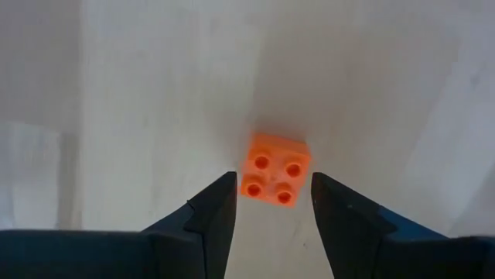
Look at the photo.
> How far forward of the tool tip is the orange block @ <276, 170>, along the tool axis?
Approx. 2.0 centimetres
